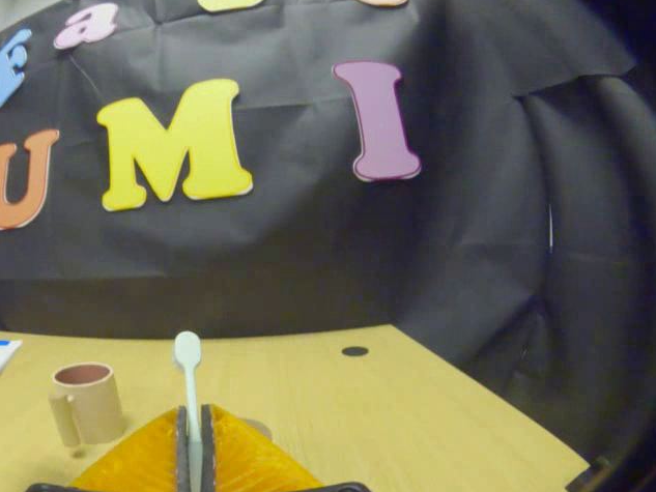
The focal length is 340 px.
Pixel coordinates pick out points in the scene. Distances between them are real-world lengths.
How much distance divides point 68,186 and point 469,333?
106.8cm

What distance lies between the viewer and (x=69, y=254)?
626 millimetres

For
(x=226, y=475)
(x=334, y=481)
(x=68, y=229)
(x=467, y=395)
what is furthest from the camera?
(x=68, y=229)

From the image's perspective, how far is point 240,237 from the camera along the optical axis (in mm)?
675

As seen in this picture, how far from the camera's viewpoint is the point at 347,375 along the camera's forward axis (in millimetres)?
510

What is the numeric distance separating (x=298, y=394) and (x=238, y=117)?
0.622 m

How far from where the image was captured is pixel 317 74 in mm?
676

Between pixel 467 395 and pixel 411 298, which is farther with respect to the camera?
pixel 411 298

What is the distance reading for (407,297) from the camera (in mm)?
761

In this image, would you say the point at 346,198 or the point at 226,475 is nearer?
the point at 226,475

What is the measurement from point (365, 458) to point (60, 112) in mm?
1075

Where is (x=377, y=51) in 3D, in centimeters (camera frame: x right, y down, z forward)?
(17.1, -51.2, 67.2)

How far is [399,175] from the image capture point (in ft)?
2.224

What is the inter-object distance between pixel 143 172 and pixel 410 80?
668mm

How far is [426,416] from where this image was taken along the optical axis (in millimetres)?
364

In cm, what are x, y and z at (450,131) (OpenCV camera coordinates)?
(30.0, -28.4, 68.5)

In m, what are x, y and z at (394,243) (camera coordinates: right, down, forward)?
(0.148, -0.006, 0.725)

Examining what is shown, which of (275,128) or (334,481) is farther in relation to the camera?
(275,128)

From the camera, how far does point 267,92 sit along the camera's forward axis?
2.201 feet

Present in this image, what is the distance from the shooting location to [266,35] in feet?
2.247

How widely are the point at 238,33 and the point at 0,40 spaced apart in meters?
1.029

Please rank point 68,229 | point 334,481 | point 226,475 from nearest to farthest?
1. point 226,475
2. point 334,481
3. point 68,229

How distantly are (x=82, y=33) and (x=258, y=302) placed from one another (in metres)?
1.063
